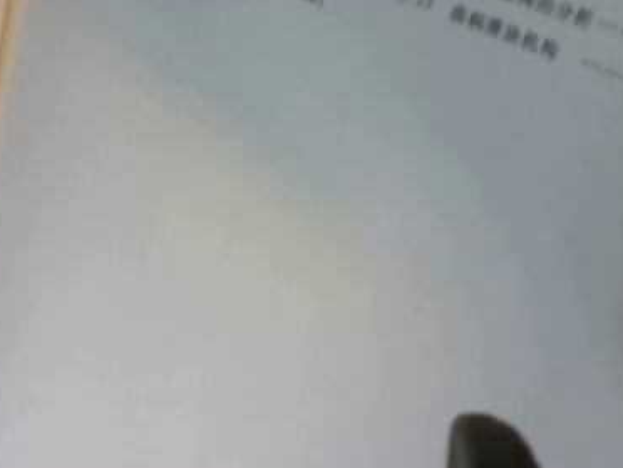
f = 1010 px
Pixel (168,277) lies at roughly 8.1 in from the camera.
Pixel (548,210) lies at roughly 6.3 in from the camera.
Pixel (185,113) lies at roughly 7.7 in from the camera.
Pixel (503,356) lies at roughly 6.6 in from the camera.
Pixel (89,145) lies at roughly 8.4 in from the camera.
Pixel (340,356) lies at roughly 7.3 in from the camera.
